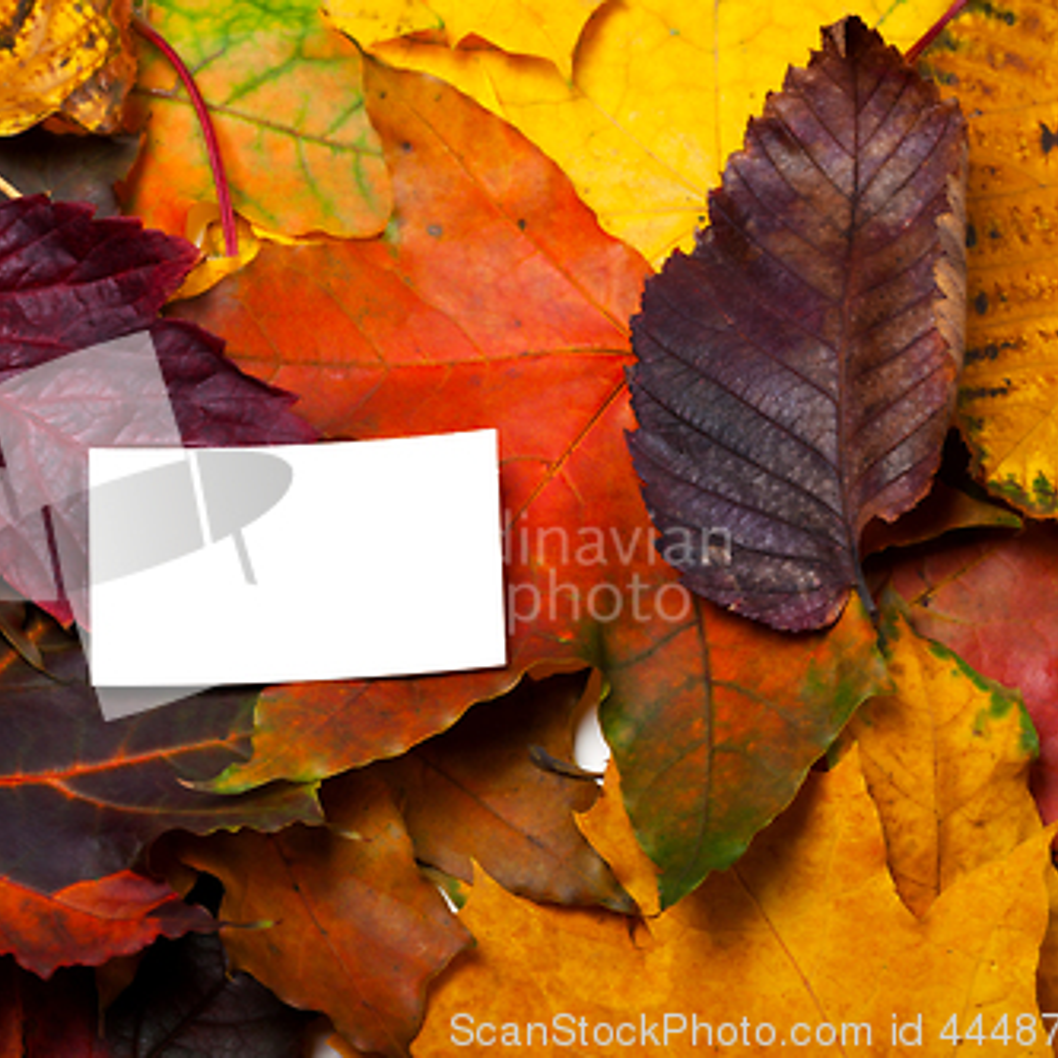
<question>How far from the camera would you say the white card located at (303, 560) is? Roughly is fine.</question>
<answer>14 inches</answer>
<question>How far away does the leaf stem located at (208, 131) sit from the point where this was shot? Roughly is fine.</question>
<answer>15 inches</answer>
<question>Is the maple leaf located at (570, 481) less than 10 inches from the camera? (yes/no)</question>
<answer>no</answer>
